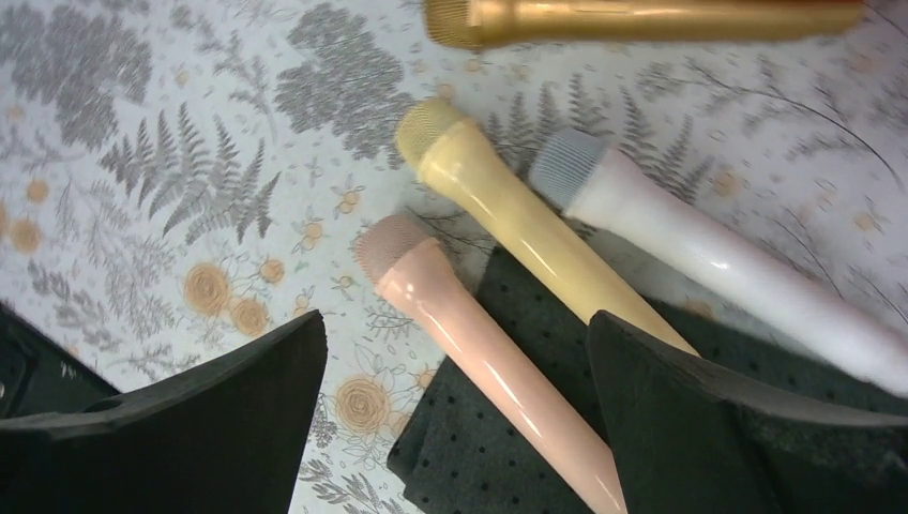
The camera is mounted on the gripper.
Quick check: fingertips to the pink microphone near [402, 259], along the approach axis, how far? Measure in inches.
~3.5 inches
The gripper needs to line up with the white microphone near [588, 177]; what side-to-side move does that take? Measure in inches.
2.7 inches to the right
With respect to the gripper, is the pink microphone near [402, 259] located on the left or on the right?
left
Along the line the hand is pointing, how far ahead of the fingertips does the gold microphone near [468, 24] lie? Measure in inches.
~7.4 inches
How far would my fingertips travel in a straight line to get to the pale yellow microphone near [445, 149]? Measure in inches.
~5.3 inches
